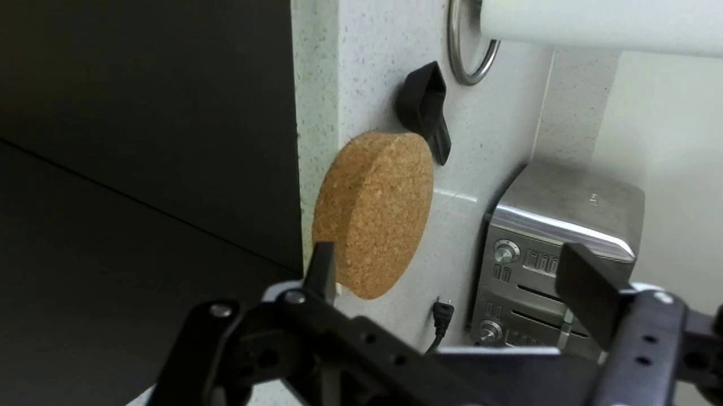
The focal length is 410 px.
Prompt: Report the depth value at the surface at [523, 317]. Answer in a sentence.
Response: The surface at [523, 317] sits 60.7 cm from the camera.

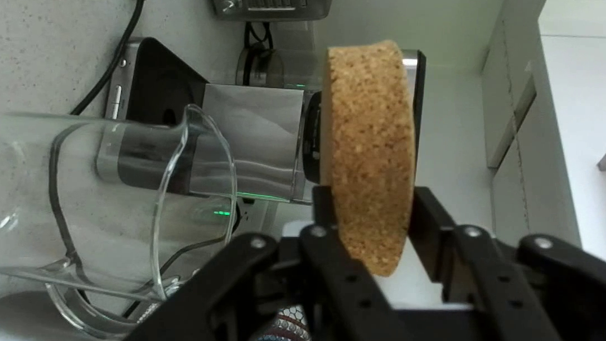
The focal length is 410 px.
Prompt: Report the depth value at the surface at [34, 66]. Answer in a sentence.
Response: The surface at [34, 66] sits 35.5 cm from the camera.

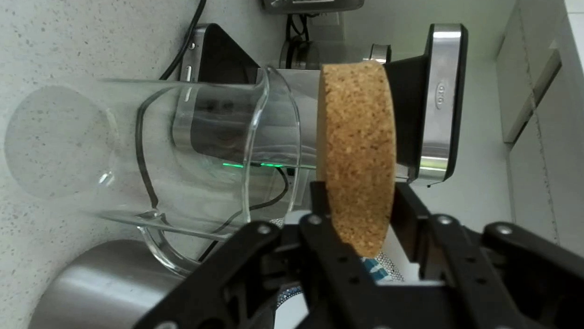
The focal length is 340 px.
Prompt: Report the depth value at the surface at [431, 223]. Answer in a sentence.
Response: The surface at [431, 223] sits 12.3 cm from the camera.

